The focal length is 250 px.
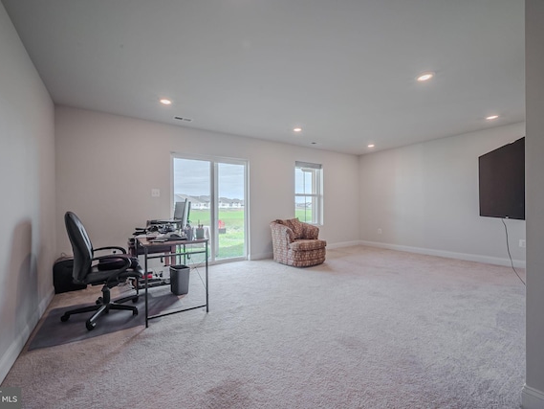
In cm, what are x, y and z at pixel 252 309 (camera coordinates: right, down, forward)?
(-22, 116, 275)

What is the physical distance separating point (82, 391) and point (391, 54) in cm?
354

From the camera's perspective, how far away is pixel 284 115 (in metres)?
3.93

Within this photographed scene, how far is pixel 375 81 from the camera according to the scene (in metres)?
2.91

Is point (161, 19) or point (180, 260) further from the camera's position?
point (180, 260)

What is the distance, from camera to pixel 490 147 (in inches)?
191

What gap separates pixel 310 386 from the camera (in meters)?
1.59

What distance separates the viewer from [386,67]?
2.60 m

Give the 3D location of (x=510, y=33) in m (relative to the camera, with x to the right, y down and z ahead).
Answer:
(1.94, -1.40, 2.13)

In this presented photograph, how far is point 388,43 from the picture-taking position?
2.21 meters

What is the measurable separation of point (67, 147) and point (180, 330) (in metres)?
3.05

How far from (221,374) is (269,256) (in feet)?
12.3

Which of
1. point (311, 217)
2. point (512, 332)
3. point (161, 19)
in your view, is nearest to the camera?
point (161, 19)

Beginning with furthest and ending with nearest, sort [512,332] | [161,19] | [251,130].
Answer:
[251,130] → [512,332] → [161,19]

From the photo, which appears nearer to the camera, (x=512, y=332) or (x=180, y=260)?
(x=512, y=332)

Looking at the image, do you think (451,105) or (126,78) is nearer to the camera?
(126,78)

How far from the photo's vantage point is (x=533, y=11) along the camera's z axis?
1455 mm

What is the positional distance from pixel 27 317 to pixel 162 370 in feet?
4.76

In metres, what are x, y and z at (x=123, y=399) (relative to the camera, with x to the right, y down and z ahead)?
(-0.88, 1.16, 1.44)

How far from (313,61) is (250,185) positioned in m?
2.98

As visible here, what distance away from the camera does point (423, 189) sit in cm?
584

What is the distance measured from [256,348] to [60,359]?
1482 millimetres

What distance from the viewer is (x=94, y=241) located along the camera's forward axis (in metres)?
3.56
